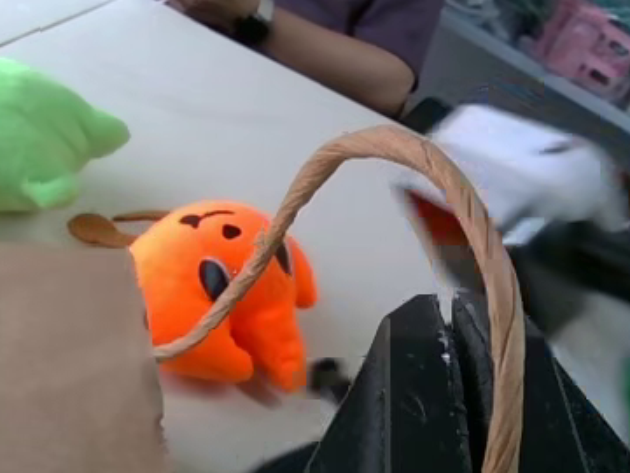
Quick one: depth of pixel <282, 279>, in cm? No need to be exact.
30
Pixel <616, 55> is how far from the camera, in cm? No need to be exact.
137
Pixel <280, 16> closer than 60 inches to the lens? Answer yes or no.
Yes.
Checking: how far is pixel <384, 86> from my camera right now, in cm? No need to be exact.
96
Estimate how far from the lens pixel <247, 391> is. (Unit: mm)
290
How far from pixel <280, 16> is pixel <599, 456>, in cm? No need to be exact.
89
